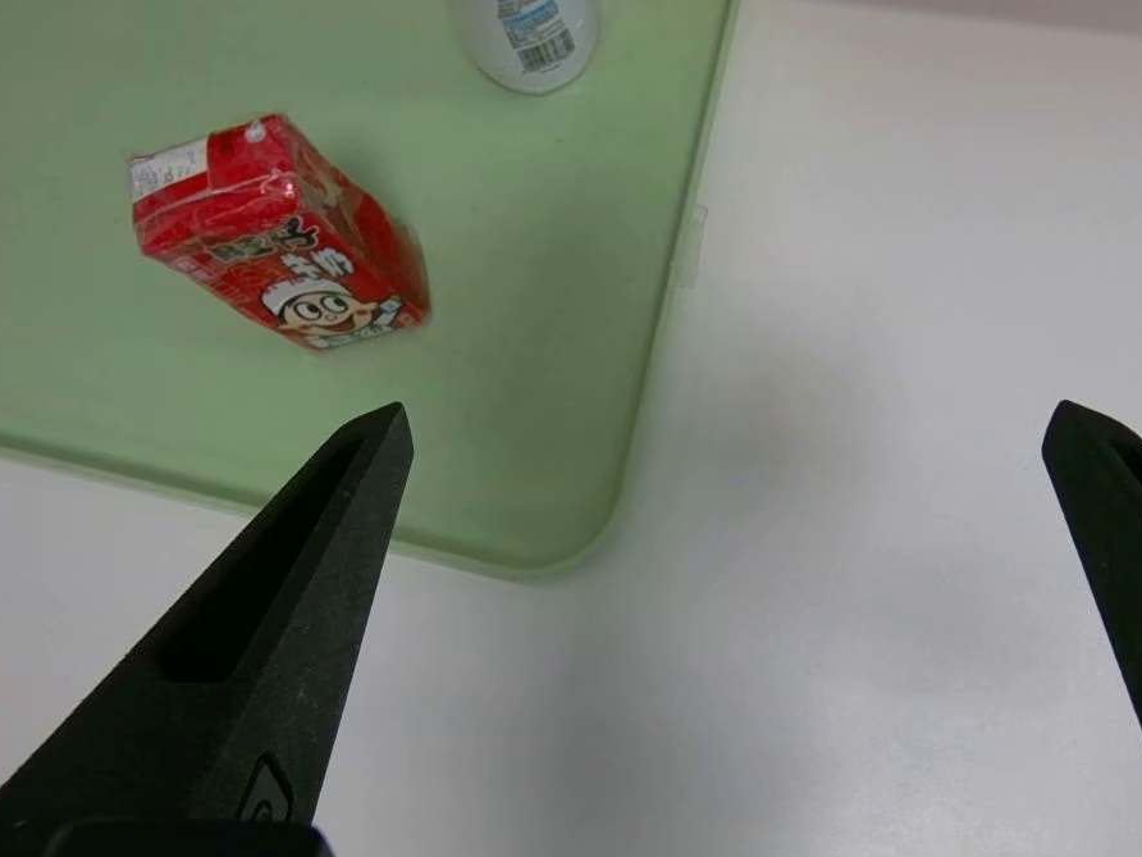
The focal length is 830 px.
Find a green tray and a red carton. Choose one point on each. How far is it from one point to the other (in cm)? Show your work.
Green tray: pixel (23, 342), depth ≈ 31.9 cm
Red carton: pixel (256, 218), depth ≈ 21.9 cm
Gap across the image ≈ 14.0 cm
Depth gap = 31.9 − 21.9 = 10.0 cm
Straight-line distance = √(gap across the image² + depth gap²) = √(14.0² + 10.0²) = 17.2 cm
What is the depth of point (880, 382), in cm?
28.0
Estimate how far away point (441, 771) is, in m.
0.280
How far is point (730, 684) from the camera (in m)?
0.272
